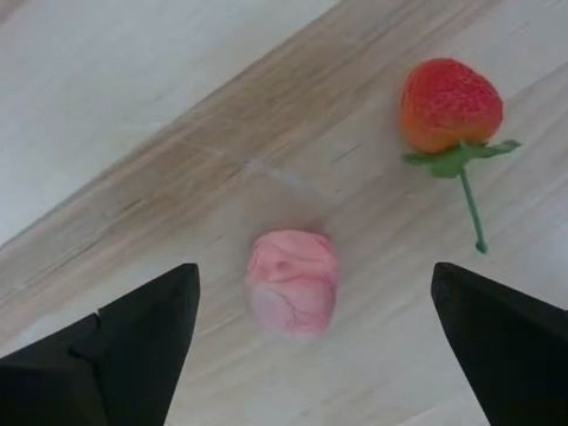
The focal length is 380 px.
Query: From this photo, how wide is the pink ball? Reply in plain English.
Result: The physical width of the pink ball comes out to 0.025 metres.
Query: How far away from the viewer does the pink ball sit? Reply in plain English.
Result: Looking through the camera, the pink ball is about 0.103 metres away.
